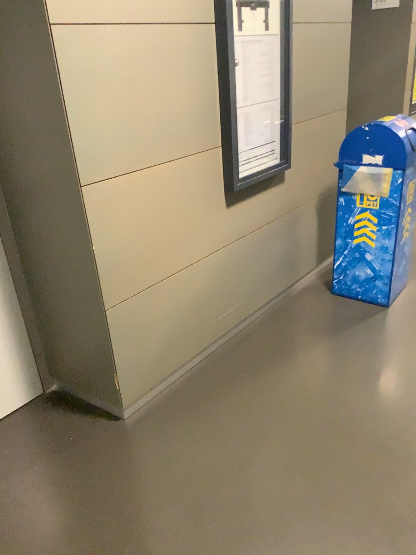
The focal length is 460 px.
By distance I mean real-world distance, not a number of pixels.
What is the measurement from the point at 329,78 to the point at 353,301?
1.39 m

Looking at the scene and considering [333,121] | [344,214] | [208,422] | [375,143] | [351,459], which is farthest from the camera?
[333,121]

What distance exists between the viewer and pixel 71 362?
216 centimetres

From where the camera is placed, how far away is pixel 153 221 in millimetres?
1957

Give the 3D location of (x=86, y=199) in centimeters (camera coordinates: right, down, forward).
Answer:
(-44, -26, 168)

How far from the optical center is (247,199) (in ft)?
8.01

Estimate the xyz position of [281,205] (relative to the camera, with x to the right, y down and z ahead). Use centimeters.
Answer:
(44, -39, 273)

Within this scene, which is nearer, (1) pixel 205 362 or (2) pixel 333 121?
(1) pixel 205 362

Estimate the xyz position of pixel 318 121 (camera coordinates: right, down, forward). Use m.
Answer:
(0.69, -0.93, 2.84)

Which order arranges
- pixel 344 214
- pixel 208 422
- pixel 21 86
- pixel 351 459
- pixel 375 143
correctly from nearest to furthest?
pixel 21 86 < pixel 351 459 < pixel 208 422 < pixel 375 143 < pixel 344 214

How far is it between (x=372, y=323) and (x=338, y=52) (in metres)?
1.66

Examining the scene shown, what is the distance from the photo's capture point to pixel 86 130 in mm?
1606

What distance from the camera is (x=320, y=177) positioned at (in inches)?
119

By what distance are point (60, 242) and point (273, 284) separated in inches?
56.9

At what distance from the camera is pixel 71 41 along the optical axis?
1480 millimetres

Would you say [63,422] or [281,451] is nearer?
[281,451]

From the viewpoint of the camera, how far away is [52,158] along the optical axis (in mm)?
1660

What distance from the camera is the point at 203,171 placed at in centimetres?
214

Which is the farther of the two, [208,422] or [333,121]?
[333,121]

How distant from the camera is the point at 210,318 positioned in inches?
96.0

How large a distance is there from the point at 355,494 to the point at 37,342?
5.02 ft

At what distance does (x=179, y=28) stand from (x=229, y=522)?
186cm

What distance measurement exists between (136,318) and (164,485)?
2.21ft
